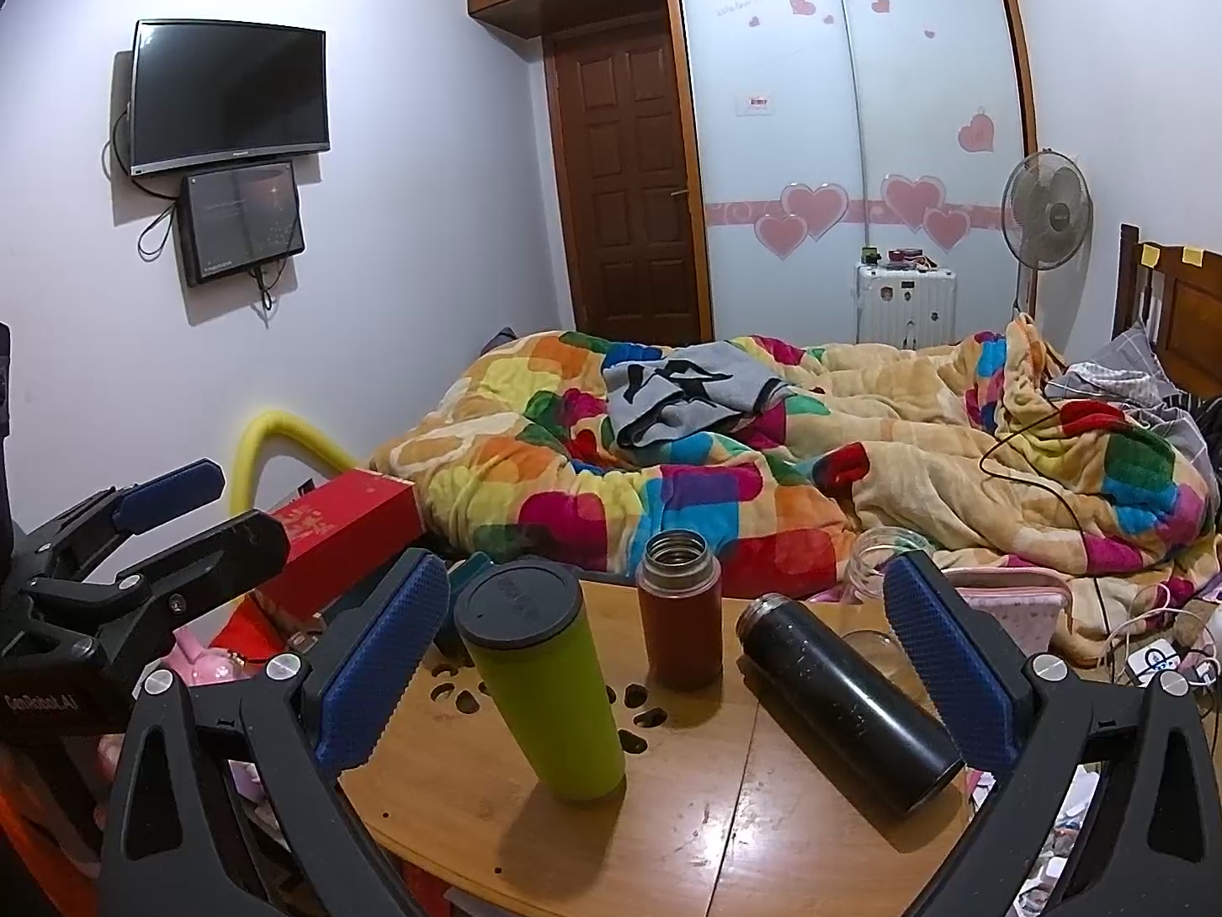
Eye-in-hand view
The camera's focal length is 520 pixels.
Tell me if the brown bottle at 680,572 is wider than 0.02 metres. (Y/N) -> Y
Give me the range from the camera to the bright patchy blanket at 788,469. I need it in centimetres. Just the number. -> 73.8
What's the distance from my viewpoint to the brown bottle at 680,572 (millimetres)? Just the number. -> 338
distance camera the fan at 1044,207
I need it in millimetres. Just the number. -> 1312
